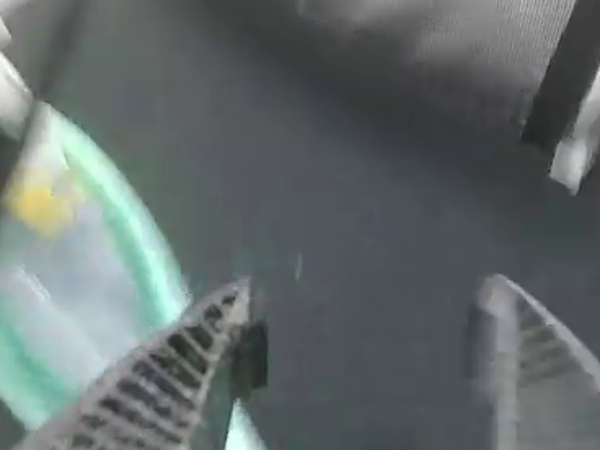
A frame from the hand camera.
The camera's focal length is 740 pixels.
The distance between the lens and the point at (307,292) is 0.406 metres.
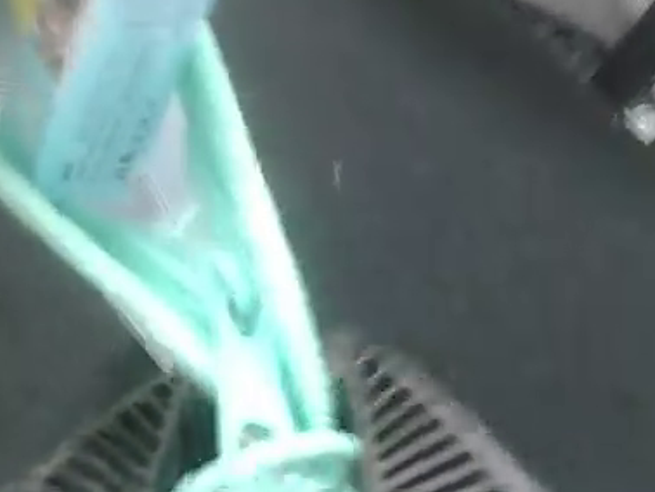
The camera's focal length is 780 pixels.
The distance between the lens and the point at (461,395) is 0.345 metres.
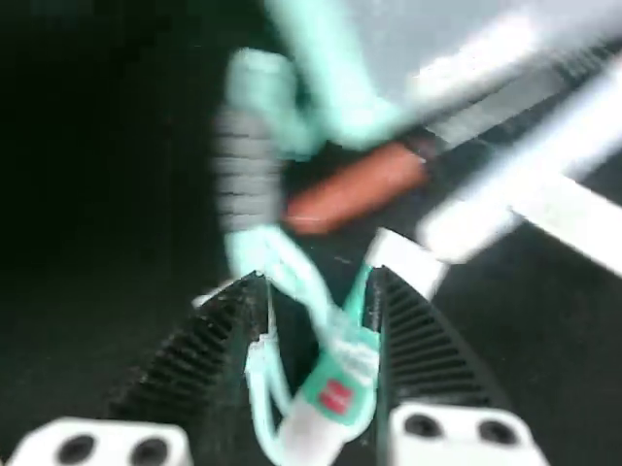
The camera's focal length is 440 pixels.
The distance between the lens and the dark red pen at (355,188) is 0.143 metres.
